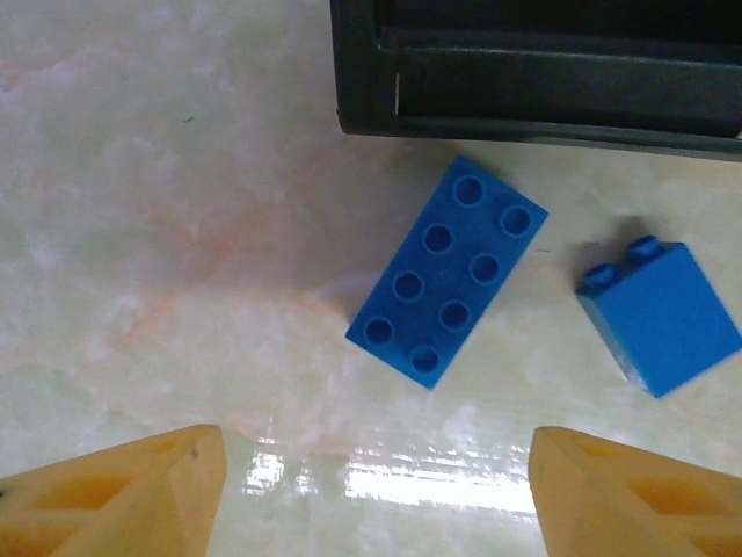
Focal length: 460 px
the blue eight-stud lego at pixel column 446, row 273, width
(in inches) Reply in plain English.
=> 1.2 inches, roughly.
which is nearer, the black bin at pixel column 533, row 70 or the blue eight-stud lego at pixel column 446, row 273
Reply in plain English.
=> The black bin is the nearer one.
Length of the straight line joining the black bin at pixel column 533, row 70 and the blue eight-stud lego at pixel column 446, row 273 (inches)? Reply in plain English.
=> I get 2.3 inches.
